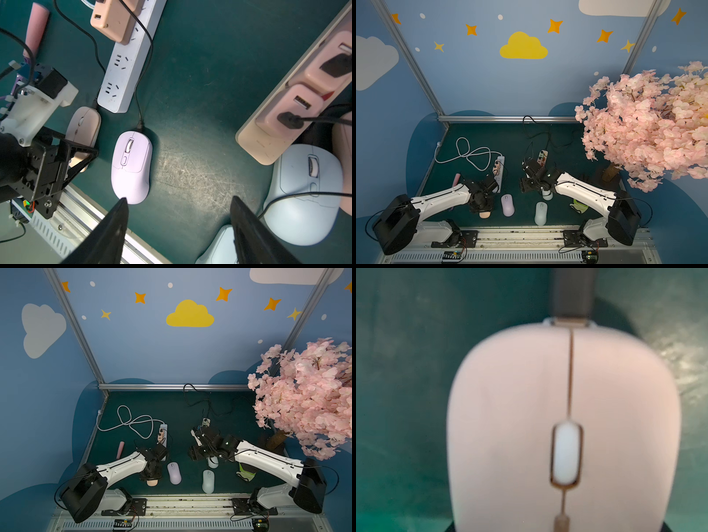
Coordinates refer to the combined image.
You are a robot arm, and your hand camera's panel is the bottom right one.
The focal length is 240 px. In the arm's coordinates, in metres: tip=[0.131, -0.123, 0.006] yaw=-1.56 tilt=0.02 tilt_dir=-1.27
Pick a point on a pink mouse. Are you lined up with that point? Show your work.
Pink mouse: pixel (563, 441)
Where the gripper would land: (555, 503)
Gap right in the image ≈ 0.001 m
Gap up in the image ≈ 0.046 m
Image right, in the arm's axes = (cos(yaw), sin(yaw)) = (cos(-1.56), sin(-1.56)) = (0.011, -1.000)
Image up, in the arm's axes = (-sin(yaw), cos(yaw)) = (1.000, 0.011)
Move = gap right * image right + gap up * image up = 0.001 * (0.011, -1.000) + 0.046 * (1.000, 0.011) = (0.046, 0.000) m
Target = tip + move = (0.131, -0.123) + (0.046, 0.000) = (0.177, -0.123) m
Length of the move = sqrt(0.046^2 + 0.000^2) = 0.046 m
Lined up (within 0.02 m)? 0.046 >= 0.02, so no
